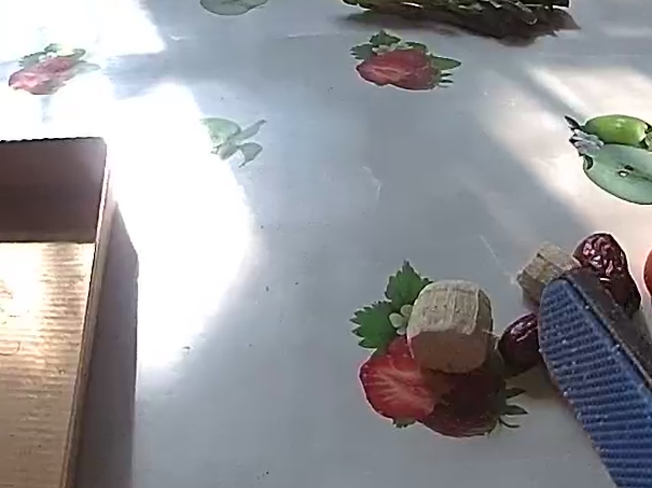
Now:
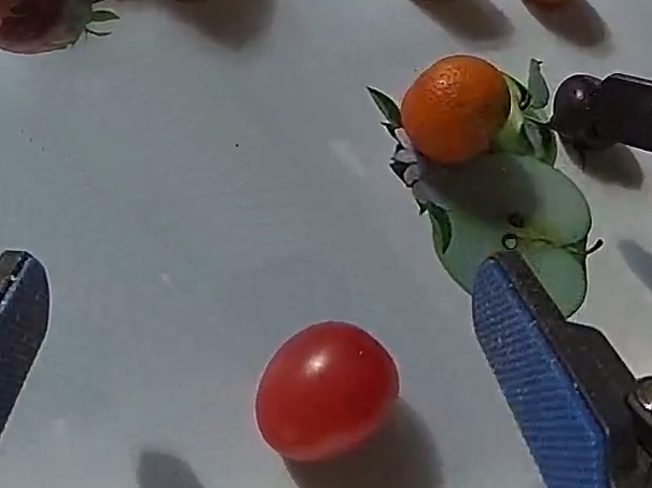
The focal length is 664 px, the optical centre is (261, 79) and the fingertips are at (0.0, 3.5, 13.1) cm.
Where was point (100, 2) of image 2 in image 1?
[513, 398]
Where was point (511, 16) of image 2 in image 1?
out of view
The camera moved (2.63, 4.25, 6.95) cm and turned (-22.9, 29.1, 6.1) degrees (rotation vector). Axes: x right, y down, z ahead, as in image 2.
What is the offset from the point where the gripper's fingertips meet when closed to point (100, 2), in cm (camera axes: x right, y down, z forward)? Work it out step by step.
In image 1: (513, 398)
Lens distortion: too large to triangulate
Depth ~ 21.0 cm
Right of the camera = (x - centre x) * depth / focal length = (100 - 261) * 21.0 / 664 = -5.1 cm
Down from the camera = (y - centre y) * depth / focal length = (2 - 79) * 21.0 / 664 = -2.4 cm
From the fingertips = (right, down, depth) - fingertips = (-5.1, -2.4, 21.0) - (0.0, 3.5, 13.1) = (-5.1, -5.9, 7.9) cm
Between the fingers? no
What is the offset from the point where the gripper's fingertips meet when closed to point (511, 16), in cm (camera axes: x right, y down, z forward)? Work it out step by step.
In image 1: out of view, so can't triangulate
Depth ~ 24.3 cm
Right of the camera ~ 9.7 cm
Down from the camera ~ -2.4 cm
From the fingertips = (right, down, depth) - fingertips = (9.7, -2.4, 24.3) - (0.0, 3.5, 13.1) = (9.7, -5.9, 11.2) cm
Between the fingers? no
